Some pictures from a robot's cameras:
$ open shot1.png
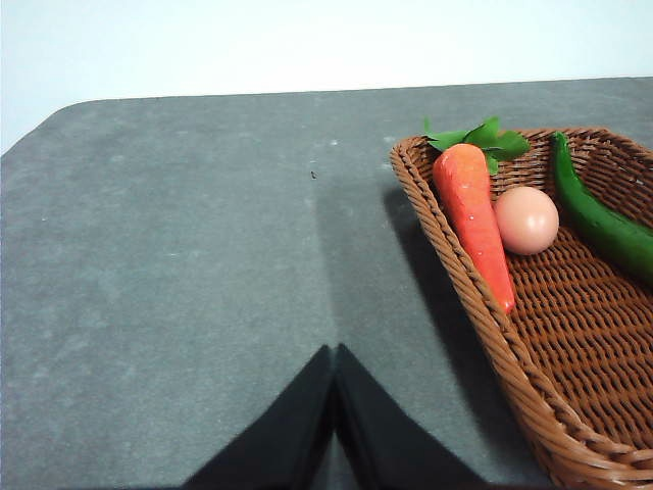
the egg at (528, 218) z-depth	0.316m.
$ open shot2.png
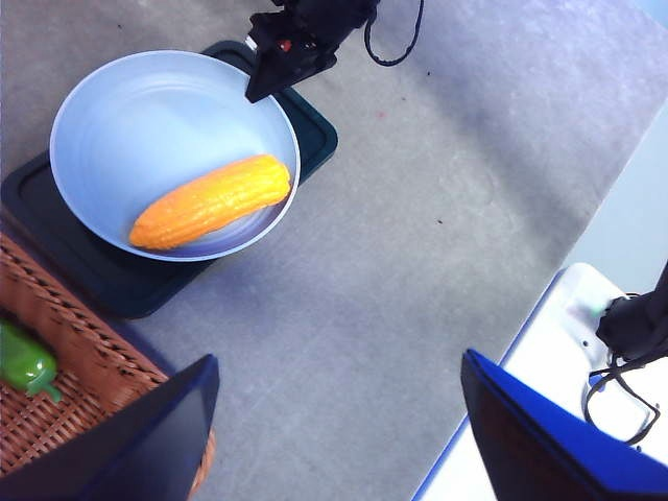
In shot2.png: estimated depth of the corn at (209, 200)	0.395m.
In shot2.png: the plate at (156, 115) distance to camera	0.450m.
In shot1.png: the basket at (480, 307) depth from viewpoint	0.216m.
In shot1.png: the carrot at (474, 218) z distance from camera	0.313m.
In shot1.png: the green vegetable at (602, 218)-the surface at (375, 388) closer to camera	The surface at (375, 388).
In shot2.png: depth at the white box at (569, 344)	0.482m.
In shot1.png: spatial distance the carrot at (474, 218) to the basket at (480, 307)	0.110m.
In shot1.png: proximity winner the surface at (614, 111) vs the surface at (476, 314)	The surface at (476, 314).
